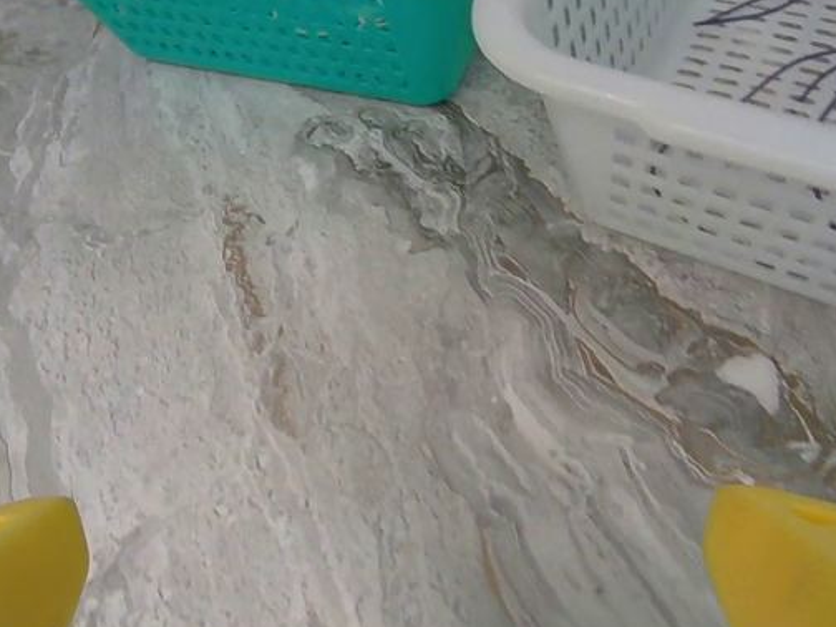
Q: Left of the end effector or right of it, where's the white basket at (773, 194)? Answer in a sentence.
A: Aligning the TCP with the white basket at (773, 194) requires a shift to the right.
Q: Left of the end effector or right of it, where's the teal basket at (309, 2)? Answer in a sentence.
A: Aligning the TCP with the teal basket at (309, 2) requires a shift to the left.
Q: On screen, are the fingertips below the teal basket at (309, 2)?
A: Yes.
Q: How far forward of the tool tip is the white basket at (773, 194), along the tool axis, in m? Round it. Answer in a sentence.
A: The approach-axis offset between the TCP and the white basket at (773, 194) is 0.10 m.
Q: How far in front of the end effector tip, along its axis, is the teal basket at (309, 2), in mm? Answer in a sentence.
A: Along the tool axis, the teal basket at (309, 2) sits beyond the tool tip by 213 mm.
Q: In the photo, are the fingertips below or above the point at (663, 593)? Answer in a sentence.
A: The fingertips appear above the point at (663, 593) in the photo.
